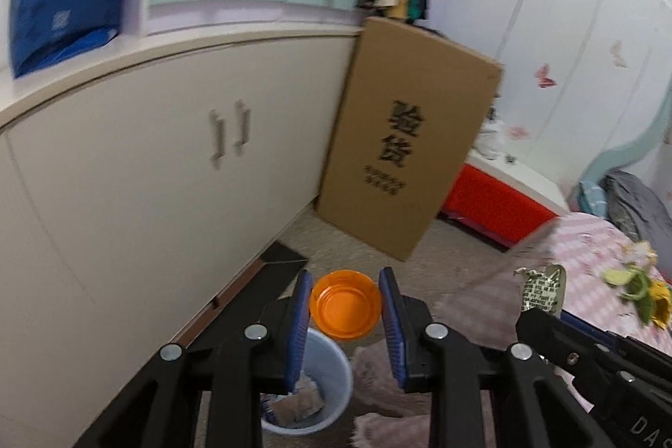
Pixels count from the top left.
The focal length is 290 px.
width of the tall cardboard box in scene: 45 centimeters.
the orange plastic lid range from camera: 12 centimeters.
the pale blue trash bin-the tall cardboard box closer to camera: The pale blue trash bin.
